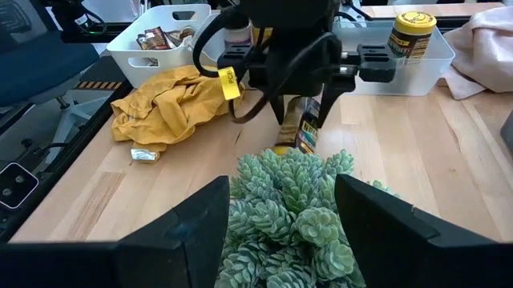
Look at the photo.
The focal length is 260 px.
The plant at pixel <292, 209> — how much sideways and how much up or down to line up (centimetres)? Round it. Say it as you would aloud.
Right by one centimetre, down by three centimetres.
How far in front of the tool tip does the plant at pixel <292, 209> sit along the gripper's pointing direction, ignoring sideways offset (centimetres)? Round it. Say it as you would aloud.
Three centimetres.
